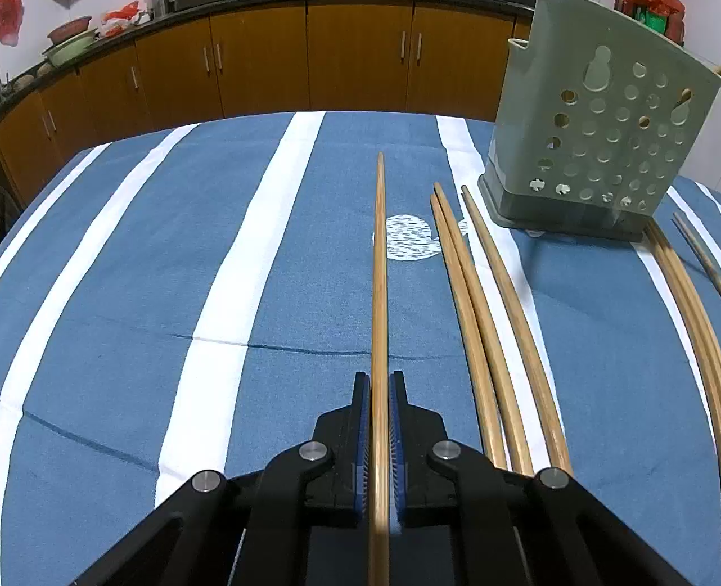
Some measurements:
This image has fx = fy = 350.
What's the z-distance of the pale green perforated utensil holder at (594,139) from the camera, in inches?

~5.6 in.

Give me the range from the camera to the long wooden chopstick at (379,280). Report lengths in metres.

~0.160 m.

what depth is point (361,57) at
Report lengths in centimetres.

~107.2 cm.

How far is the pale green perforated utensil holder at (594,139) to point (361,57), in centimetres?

~122.7 cm.

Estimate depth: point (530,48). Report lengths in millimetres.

~123 mm.

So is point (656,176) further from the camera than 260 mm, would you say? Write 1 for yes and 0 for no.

0

